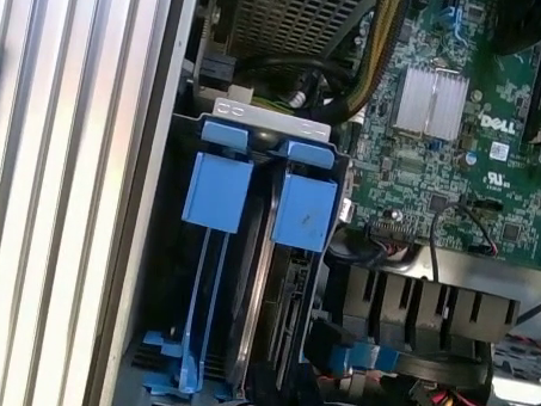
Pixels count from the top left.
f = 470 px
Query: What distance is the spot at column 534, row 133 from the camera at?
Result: 13.1 inches, roughly.
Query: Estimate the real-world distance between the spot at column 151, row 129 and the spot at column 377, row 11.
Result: Close to 5.8 inches.
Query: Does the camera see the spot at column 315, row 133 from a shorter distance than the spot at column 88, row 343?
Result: Yes
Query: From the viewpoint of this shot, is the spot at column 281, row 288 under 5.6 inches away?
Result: No
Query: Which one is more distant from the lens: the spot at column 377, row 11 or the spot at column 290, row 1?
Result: I'd go with the spot at column 377, row 11.
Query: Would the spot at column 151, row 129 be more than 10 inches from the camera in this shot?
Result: No
